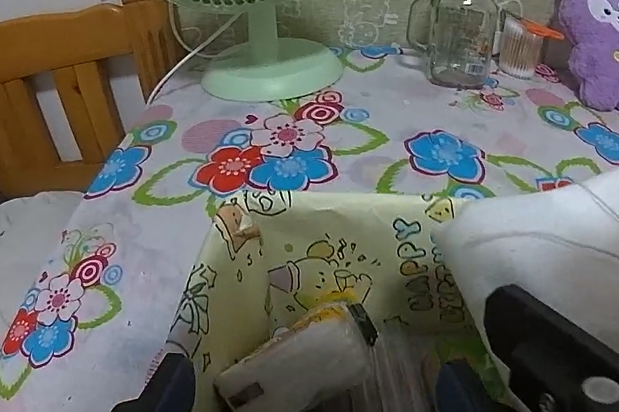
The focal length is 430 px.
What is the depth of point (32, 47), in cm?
51.9
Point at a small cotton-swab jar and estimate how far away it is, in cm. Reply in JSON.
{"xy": [520, 49], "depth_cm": 47.8}
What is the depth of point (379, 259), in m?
0.18
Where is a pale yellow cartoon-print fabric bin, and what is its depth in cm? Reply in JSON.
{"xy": [238, 250], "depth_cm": 16.9}
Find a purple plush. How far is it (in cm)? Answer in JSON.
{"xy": [606, 41], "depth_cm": 40.8}
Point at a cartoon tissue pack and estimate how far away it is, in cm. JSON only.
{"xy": [300, 368], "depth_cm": 13.5}
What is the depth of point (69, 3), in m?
0.50
